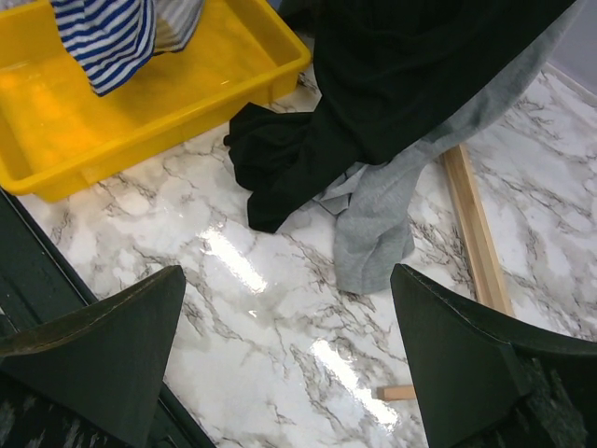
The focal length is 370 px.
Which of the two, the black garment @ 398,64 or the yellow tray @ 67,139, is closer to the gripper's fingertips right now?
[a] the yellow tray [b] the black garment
[b] the black garment
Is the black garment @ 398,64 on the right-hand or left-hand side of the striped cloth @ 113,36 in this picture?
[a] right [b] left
[a] right
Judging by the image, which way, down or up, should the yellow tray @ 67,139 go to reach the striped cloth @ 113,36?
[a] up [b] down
[a] up
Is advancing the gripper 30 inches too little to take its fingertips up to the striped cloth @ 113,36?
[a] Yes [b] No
[b] No
